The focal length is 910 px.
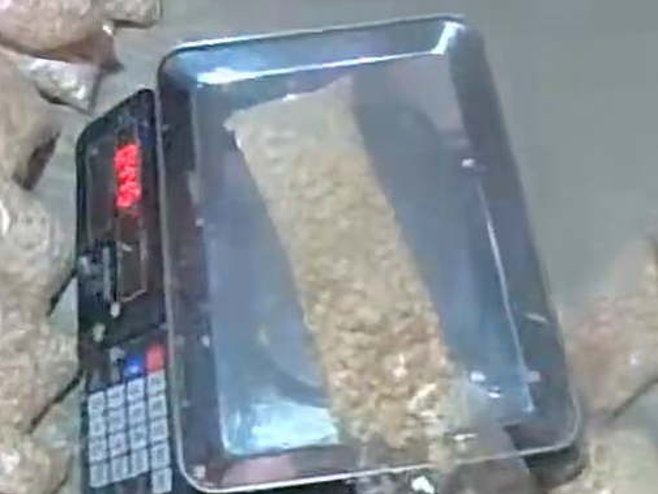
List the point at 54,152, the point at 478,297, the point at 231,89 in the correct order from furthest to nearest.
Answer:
the point at 54,152 > the point at 231,89 > the point at 478,297

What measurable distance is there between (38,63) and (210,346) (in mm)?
342

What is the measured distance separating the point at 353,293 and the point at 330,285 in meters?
0.016

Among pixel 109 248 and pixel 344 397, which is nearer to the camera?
pixel 344 397

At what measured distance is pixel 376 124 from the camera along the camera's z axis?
66.8 centimetres

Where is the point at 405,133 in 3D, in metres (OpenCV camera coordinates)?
(0.055, -0.082, 0.662)

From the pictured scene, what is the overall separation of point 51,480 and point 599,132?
586 millimetres

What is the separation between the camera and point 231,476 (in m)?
0.541

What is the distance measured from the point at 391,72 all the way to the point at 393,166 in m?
0.078

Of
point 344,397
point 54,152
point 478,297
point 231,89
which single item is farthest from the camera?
point 54,152

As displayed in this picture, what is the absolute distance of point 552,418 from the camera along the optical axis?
1.816 feet

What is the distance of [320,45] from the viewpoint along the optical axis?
69.8 centimetres

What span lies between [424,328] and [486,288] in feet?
0.244

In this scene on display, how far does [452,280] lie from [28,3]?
1.335 feet

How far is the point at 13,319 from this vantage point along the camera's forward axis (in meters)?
0.658

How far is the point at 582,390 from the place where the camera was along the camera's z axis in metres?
0.642

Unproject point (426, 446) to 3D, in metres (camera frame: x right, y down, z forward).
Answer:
(0.057, 0.118, 0.540)

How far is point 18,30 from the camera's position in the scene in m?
0.730

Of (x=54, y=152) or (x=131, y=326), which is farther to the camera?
(x=54, y=152)

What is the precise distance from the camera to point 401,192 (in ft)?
2.112

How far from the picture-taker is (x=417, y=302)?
1.830ft

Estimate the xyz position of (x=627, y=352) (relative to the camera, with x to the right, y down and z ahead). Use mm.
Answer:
(209, 74, 646)
